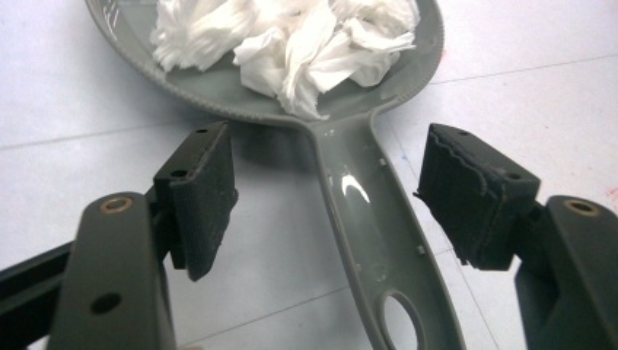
Does the spot at x=564, y=82 or the spot at x=98, y=89 sit farther from the camera? -> spot at x=564, y=82
how far away is the spot at x=94, y=98 from the camera in this shot
I need it in m. Just the number. -> 0.142
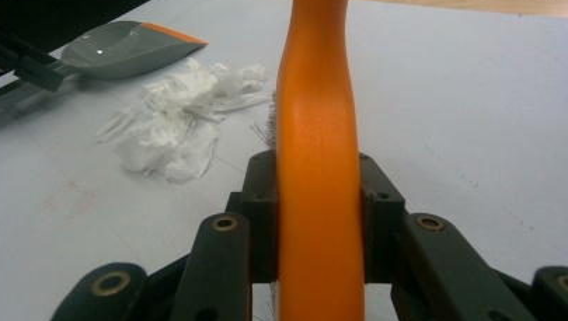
Does the brush @ x=317, y=108 or the spot at x=436, y=199 sit farther from the camera? -> spot at x=436, y=199
how far away is the spot at x=76, y=268 from the camera in this shot
I need it in m. Just the number. -> 0.205
